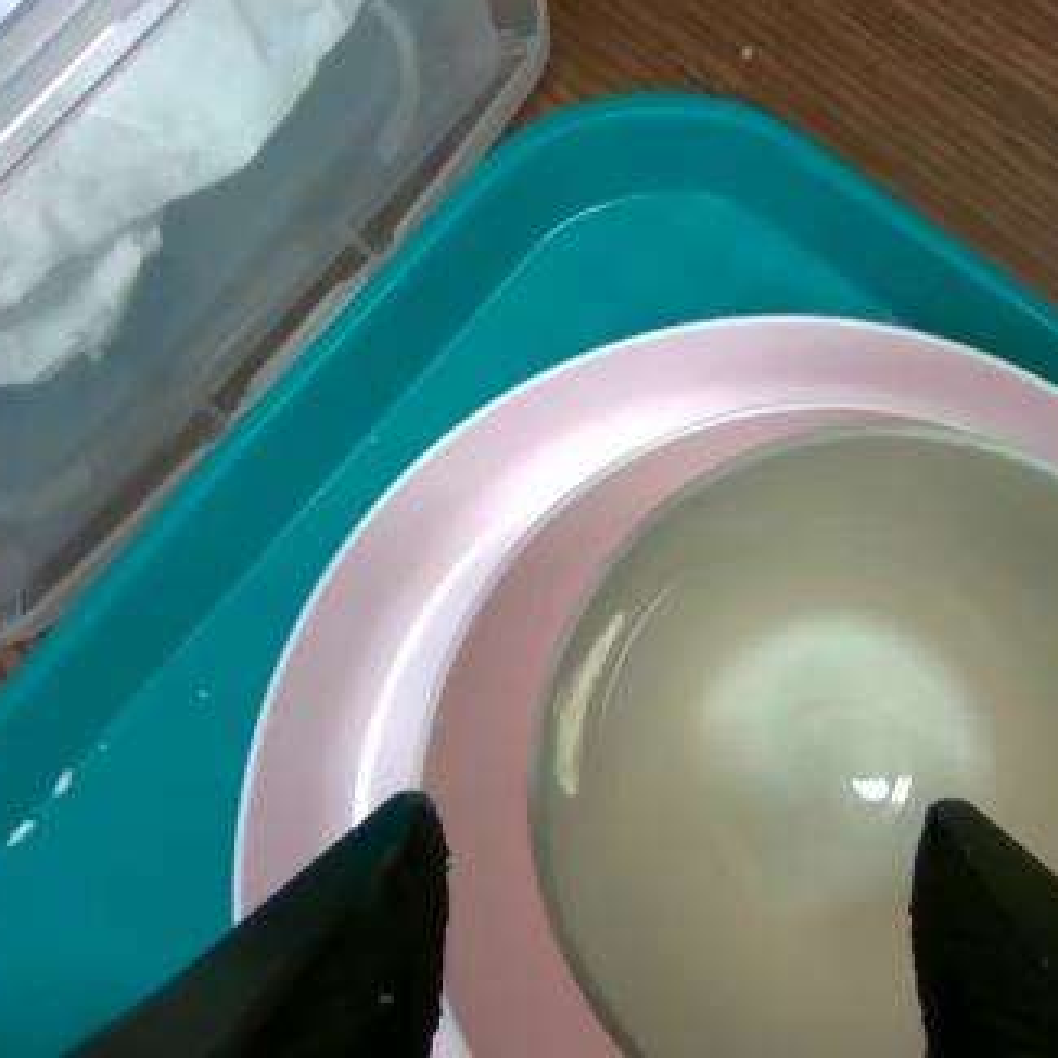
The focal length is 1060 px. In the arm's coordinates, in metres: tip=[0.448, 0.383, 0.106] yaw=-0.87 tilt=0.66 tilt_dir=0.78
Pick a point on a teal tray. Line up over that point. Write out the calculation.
Teal tray: pixel (21, 900)
Going straight down, the gripper lands at: (704, 788)
Gap right in the picture ≈ -0.133 m
Gap up in the picture ≈ -0.024 m
Picture right, in the arm's axes = (cos(yaw), sin(yaw)) = (cos(-0.87), sin(-0.87)) = (0.645, -0.764)
Picture up, in the arm's axes = (-sin(yaw), cos(yaw)) = (0.764, 0.645)
Move = gap right × picture right + gap up × picture up = -0.133 × (0.645, -0.764) + (-0.024) × (0.764, 0.645) = (-0.104, 0.086) m
Target = tip + move = (0.448, 0.383) + (-0.104, 0.086) = (0.344, 0.469) m
Distance to move = √((-0.104)² + 0.086²) = 0.135 m
Lined up before the move (within 0.02 m)? 0.135 ≥ 0.02, so no
